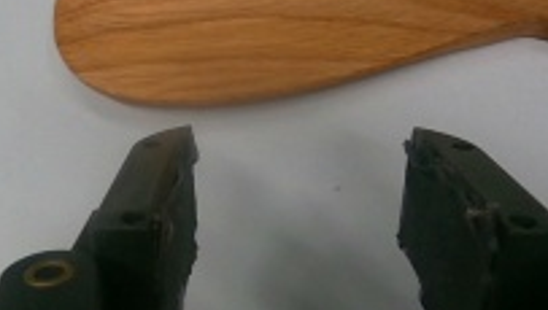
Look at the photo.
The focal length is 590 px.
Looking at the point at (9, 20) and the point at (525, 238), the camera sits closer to the point at (525, 238).
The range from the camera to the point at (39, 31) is 0.166 metres.
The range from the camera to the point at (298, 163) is 0.146 metres.
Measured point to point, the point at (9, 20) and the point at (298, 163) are 0.096 metres apart.
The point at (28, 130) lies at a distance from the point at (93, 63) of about 0.025 metres.
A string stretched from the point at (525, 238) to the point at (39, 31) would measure 0.144 metres.
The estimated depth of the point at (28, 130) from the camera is 0.152 metres.
